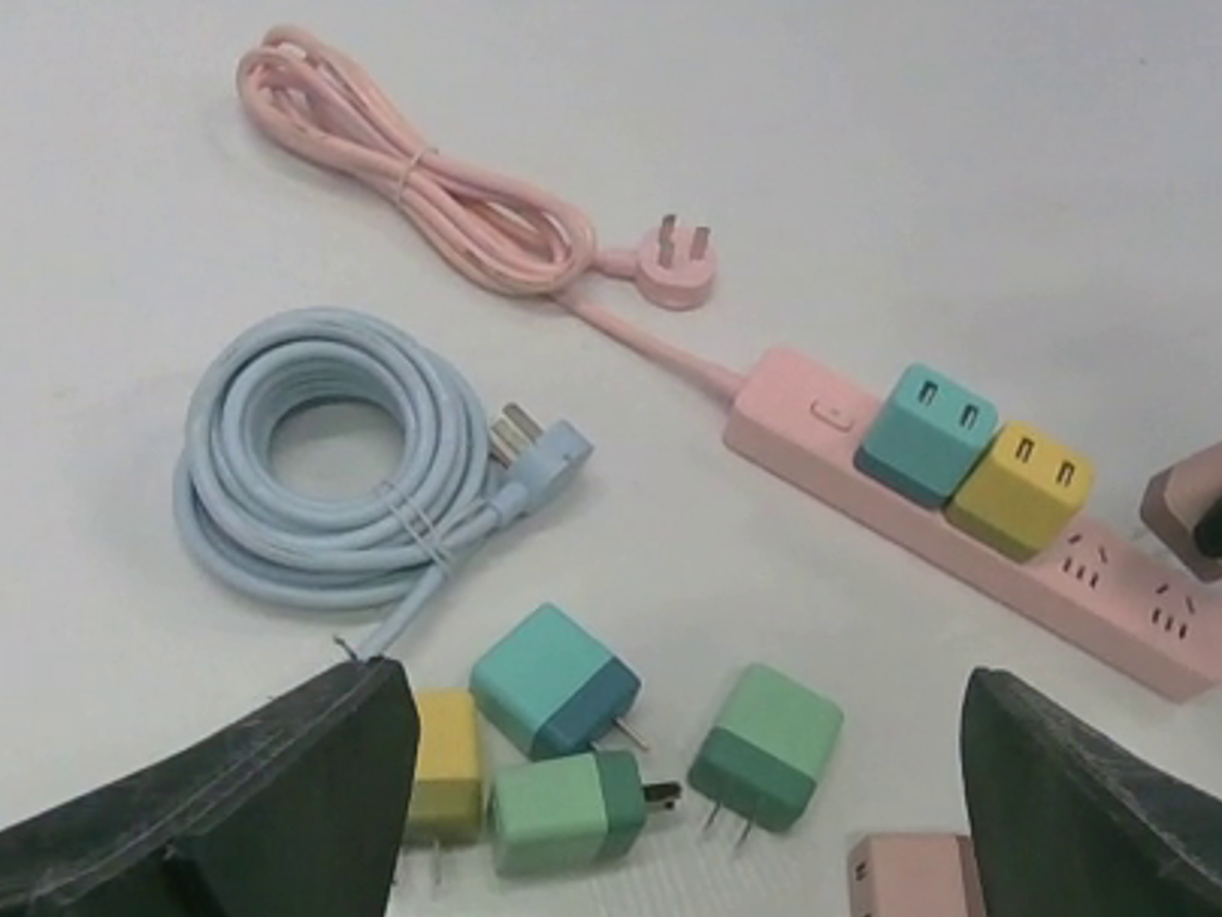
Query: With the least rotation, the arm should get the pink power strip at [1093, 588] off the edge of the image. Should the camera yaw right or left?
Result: left
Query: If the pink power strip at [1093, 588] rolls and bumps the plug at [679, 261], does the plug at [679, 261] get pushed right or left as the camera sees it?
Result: left
